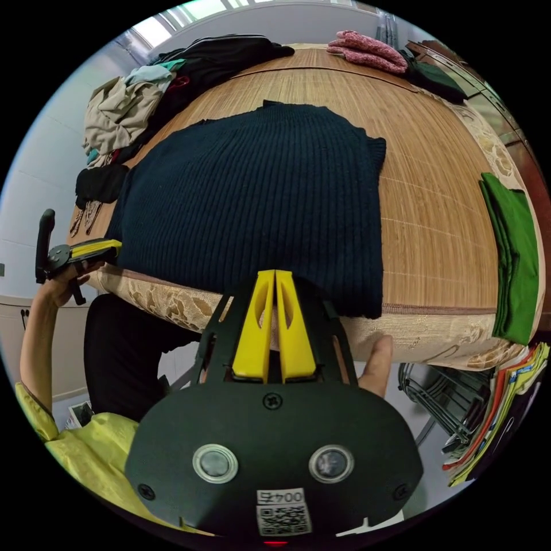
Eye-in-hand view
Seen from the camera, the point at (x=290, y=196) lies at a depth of 177 mm.
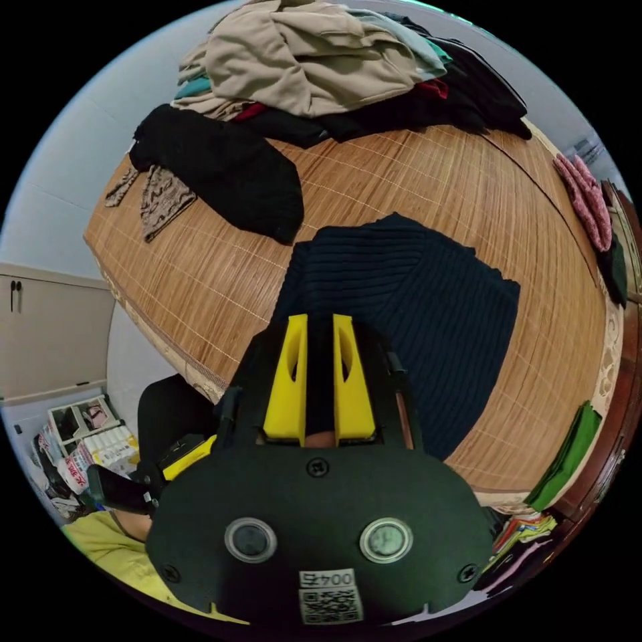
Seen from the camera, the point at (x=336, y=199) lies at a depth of 246 mm.
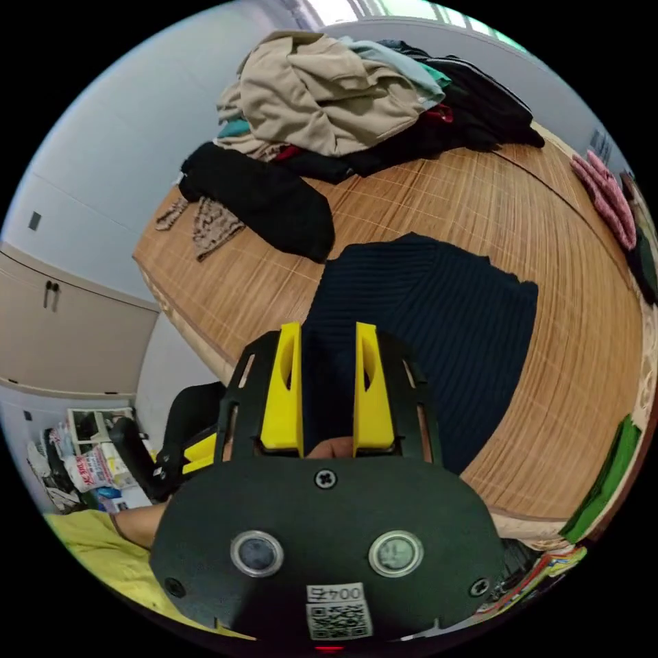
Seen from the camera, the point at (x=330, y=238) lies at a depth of 305 mm.
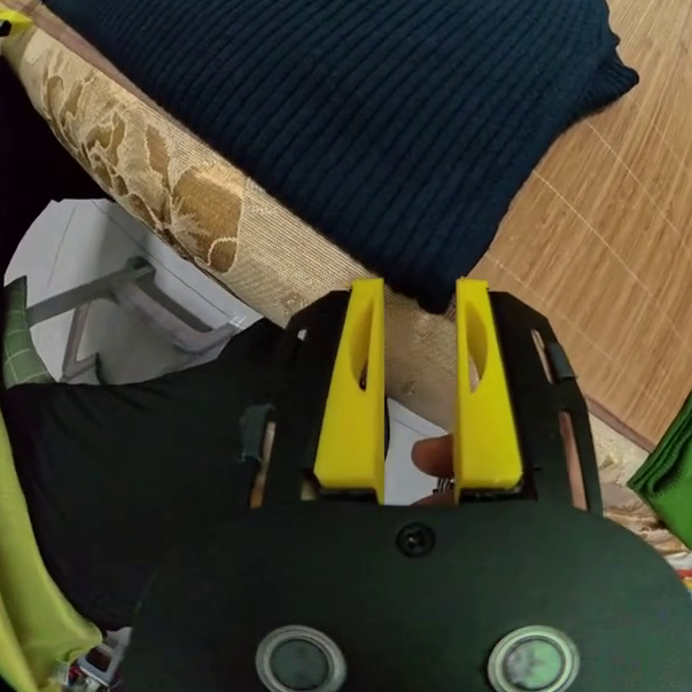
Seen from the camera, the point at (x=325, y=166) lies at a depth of 164 mm.
